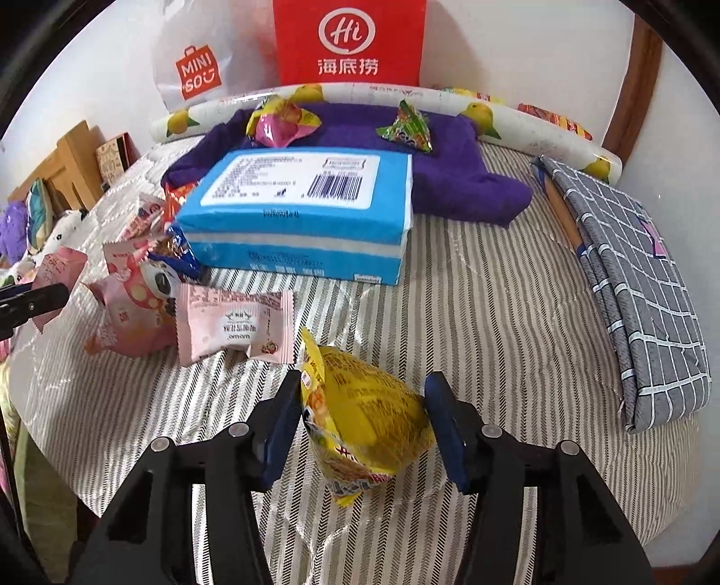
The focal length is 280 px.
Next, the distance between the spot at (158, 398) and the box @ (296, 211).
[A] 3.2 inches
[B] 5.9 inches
[B]
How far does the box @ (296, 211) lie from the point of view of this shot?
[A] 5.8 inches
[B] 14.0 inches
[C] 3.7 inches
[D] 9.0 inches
[A]
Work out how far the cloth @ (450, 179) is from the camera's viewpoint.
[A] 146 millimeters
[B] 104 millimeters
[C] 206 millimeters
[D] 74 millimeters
[C]
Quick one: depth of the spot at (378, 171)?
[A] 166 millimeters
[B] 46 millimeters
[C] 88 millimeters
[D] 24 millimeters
[A]
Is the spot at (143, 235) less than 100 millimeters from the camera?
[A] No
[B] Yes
[A]
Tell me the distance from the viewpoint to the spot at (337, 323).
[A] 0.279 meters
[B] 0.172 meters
[B]
